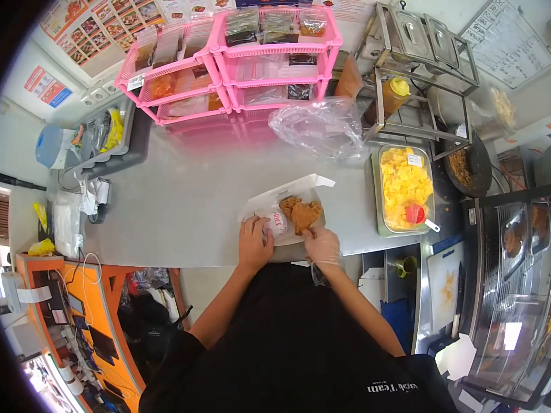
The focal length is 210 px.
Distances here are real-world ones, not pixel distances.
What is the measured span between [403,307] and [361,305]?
83.7 cm

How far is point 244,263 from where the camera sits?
53.7 centimetres

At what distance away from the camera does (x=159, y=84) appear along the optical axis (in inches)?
22.21

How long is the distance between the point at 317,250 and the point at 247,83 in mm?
481

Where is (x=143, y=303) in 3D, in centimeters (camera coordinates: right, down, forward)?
(-97.1, 66.9, 116.9)

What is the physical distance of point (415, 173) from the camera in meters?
0.57

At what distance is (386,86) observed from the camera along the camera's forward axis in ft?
1.59

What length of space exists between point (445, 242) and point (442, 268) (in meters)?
0.11

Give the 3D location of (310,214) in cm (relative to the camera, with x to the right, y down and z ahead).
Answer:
(9.3, 2.0, 55.6)

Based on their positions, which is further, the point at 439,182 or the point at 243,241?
the point at 439,182

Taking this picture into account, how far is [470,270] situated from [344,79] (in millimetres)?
854

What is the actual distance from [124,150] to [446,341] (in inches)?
60.54

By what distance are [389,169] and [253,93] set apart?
1.816 feet

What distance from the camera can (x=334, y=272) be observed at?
440 millimetres

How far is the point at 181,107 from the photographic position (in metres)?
0.70

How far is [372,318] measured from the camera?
1.195ft

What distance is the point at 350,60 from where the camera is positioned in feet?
1.62

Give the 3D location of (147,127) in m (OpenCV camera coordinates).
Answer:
(-0.595, -0.353, 0.783)

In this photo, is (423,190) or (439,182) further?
(439,182)

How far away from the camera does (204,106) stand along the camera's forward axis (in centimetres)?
69.0
